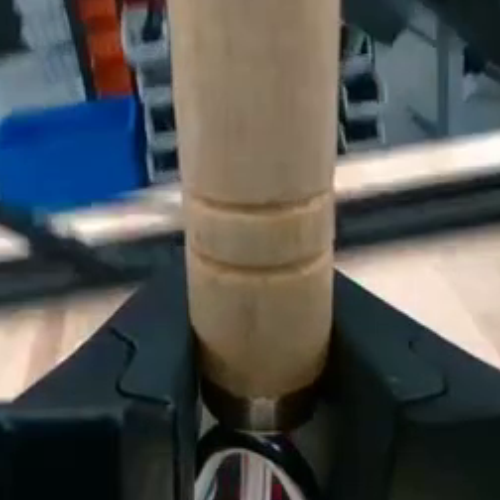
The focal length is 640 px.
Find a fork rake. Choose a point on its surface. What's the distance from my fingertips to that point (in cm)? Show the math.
Where the fingertips would meet: at (235, 269), depth ≈ 10.9 cm
Fork rake: at (250, 62), depth ≈ 6.4 cm
Ahead = object depth - fingertip depth = 6.4 - 10.9 = -4.5 cm
Right of the fingertips ≈ -0.3 cm
Down from the fingertips ≈ -2.8 cm
Distance = √(ahead² + right² + down²) = √((-4.5)² + (-0.3)² + (-2.8)²) = 5.3 cm
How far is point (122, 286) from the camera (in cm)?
59.7
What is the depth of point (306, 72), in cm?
6.5
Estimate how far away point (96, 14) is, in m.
2.481
